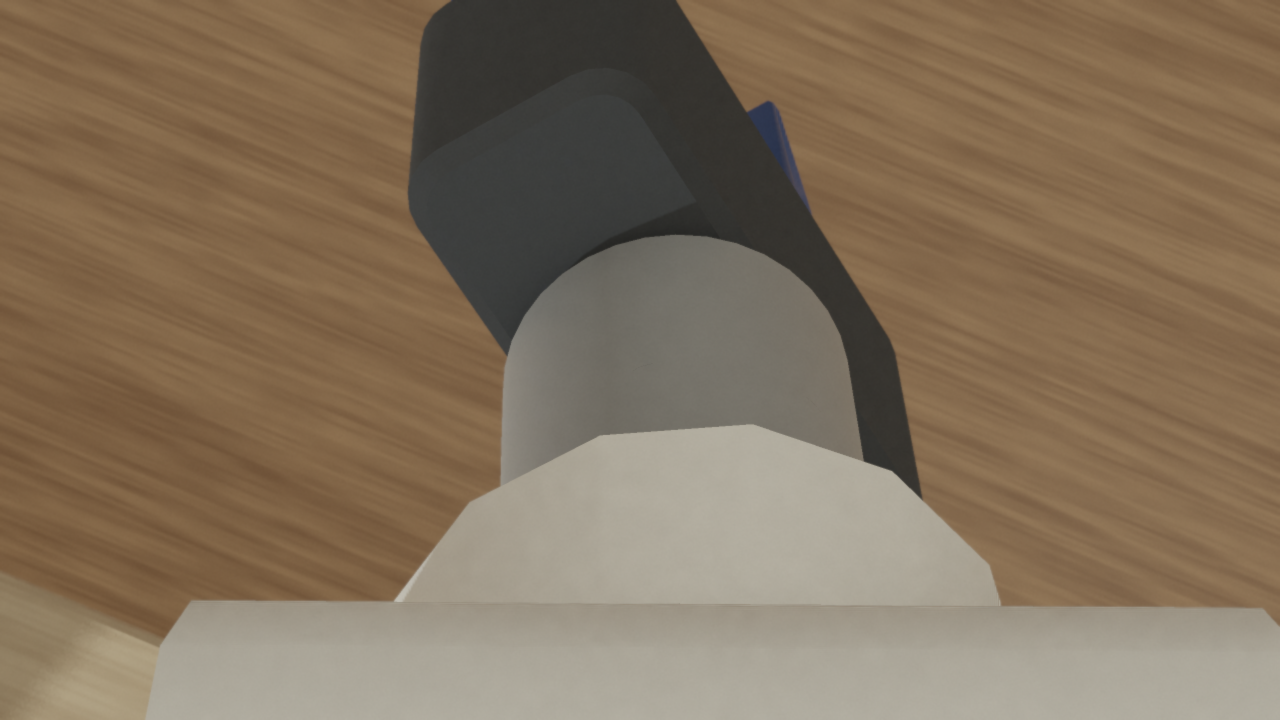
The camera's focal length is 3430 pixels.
What is the Euclidean distance between the spot at pixel 1233,52 and the spot at pixel 1041,557? In meters, please. Just the number. 0.25
The spot at pixel 1020,471: more than 3 metres from the lens or not? (Y/N) N
how far apart the spot at pixel 728,581 and the spot at pixel 676,319
In meters, please. Just the number. 0.09
Give me the range from the camera to the spot at pixel 1041,557. In meters, please. Just the number. 1.53
Please compare the spot at pixel 1233,52 and the spot at pixel 728,581 and say which is nearer to the camera. spot at pixel 728,581
For the spot at pixel 819,30 and the spot at pixel 676,319, how much farther from the camera is the first? In meters, please. Just the number. 1.13
Estimate how far from the lens the spot at pixel 455,9 is. In meters, please. Just the number. 0.49
